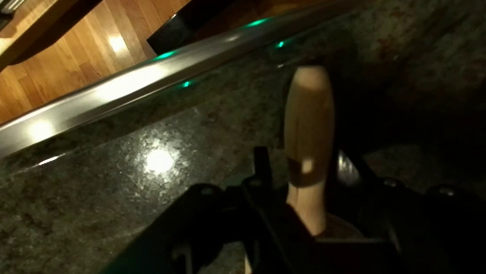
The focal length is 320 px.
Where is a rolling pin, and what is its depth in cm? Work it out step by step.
Location: (309, 107)
Opposite edges: (285, 149), (330, 151)
Size in pixels = √((330 − 285)² + (151 − 149)²) = 45 px
True size ≈ 2.3 cm
Distance = focal length × true size / size in pixels = 320 × 2.3 / 45 = 16.4 cm
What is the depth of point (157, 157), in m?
0.207
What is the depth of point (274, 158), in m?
0.197
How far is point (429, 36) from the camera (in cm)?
16.8
